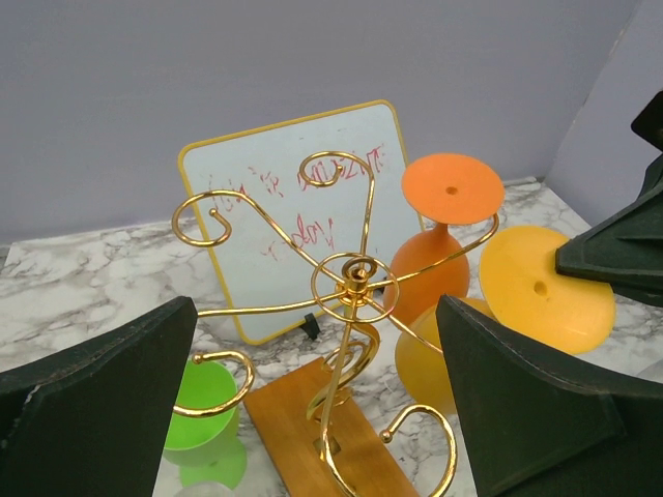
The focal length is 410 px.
Say which is more distant from the camera: the point at (x=264, y=29) or the stem at pixel (x=350, y=311). Answer: That's the point at (x=264, y=29).
Depth estimate for the point at (x=293, y=461), please. Answer: Roughly 0.460m.
i need the depth for the point at (x=91, y=198) Answer: It's about 0.682m away.
Along the viewing direction, how far away is the point at (x=19, y=278)? Answer: That's 0.630m.
How long would a straight line from the point at (x=293, y=461) to the stem at pixel (x=350, y=311) be? Answer: I'd say 0.280m.
is the point at (x=276, y=220) further away than 0.8m from cam
True or false? Answer: false
